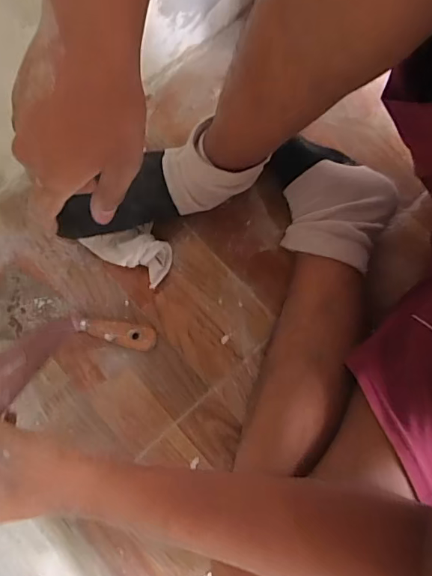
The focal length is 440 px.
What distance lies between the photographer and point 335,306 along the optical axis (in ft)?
1.53

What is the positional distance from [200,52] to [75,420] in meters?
0.51

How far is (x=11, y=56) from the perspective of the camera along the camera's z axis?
1.412 feet

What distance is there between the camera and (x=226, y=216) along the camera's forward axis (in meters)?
0.57

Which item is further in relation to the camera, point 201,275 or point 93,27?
point 201,275

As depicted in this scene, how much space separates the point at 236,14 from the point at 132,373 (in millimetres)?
519

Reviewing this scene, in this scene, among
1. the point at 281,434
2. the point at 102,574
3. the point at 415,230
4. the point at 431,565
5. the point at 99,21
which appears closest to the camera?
the point at 99,21

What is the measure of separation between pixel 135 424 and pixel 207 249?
0.747 ft

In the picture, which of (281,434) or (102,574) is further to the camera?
(102,574)

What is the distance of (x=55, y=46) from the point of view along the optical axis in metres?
0.24

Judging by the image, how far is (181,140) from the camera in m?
0.60

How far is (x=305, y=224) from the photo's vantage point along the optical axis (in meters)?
0.51

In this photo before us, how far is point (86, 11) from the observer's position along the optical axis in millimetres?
222

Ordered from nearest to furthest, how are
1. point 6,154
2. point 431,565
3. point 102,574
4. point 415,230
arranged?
point 431,565 < point 102,574 < point 6,154 < point 415,230

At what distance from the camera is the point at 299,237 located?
0.52m

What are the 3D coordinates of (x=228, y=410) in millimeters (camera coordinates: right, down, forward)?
(15, 145, 519)

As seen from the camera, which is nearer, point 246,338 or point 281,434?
point 281,434

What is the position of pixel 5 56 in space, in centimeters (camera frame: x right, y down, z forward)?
(-19.9, -21.8, 42.6)

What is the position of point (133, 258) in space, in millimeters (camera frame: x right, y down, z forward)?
(-97, -35, 526)

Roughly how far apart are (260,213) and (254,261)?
6.5 centimetres

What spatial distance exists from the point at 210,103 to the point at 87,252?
0.27m

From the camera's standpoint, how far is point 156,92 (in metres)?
0.61

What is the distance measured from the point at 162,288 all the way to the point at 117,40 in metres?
0.34
